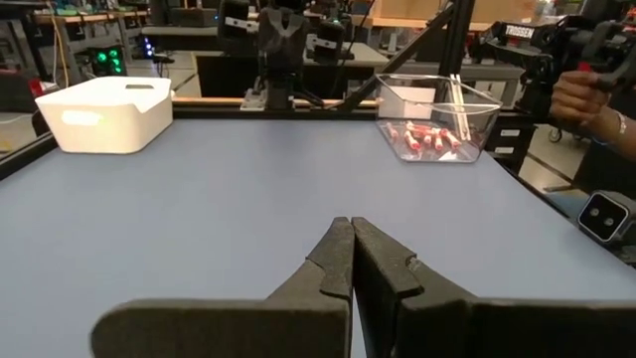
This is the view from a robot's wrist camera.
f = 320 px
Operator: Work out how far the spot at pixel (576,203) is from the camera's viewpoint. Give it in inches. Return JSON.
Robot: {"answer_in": 17.2}
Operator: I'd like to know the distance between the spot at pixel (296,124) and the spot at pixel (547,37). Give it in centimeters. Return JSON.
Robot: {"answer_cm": 54.9}
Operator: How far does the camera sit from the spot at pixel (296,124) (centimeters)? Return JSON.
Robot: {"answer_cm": 66.4}
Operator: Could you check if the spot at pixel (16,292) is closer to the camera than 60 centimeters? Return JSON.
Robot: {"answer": true}
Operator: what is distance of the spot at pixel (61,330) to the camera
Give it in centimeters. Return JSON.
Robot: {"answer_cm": 23.4}
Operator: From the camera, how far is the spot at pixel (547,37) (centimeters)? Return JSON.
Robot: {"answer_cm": 65.9}
